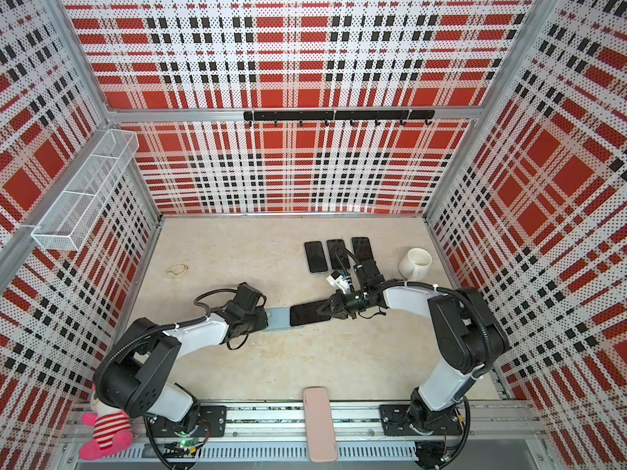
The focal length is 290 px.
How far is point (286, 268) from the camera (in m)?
1.072
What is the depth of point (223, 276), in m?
1.047
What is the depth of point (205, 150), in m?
1.037
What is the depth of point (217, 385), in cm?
81.8
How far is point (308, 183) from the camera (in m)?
1.173
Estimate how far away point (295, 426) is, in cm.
74.6
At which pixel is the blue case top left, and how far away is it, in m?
(316, 257), 1.081 m
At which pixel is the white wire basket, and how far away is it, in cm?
(68, 218), 70.8 cm
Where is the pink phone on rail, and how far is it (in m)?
(321, 435), 0.711 m
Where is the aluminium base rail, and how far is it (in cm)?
(257, 433), 74.4 cm
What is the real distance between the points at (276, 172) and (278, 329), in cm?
59.7
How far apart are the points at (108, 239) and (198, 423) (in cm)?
62.8
